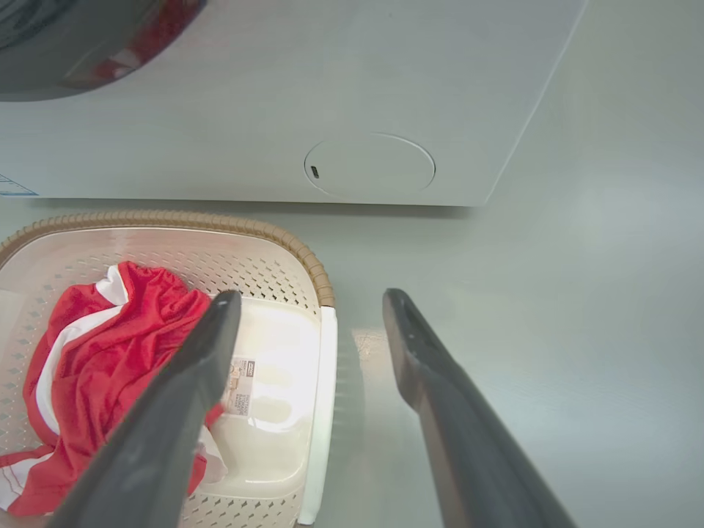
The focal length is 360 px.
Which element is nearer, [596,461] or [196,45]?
[196,45]

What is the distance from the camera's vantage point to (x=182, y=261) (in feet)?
0.979

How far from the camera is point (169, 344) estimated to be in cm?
27.8

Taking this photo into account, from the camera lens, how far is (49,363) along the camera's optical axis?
26.1 centimetres

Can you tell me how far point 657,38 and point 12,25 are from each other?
578 millimetres

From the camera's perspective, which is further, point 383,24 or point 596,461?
point 596,461

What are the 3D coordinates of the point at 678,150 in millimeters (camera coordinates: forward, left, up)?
(370, -313, 108)

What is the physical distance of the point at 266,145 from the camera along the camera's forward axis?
0.298 m

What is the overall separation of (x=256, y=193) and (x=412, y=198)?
154 millimetres

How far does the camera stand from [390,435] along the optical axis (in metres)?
0.297

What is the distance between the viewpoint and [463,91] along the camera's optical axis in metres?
0.241

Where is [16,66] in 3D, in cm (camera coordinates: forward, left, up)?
(18.8, 18.4, 10.9)

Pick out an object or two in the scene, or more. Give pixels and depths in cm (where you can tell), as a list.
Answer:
- handle (317, 411)
- label sticker (242, 385): 31.8 cm

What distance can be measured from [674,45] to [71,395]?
0.669 m

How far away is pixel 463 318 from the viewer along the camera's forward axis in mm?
330

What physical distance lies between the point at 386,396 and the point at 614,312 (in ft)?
0.674

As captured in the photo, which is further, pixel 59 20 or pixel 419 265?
pixel 419 265

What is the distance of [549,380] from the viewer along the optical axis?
0.990ft
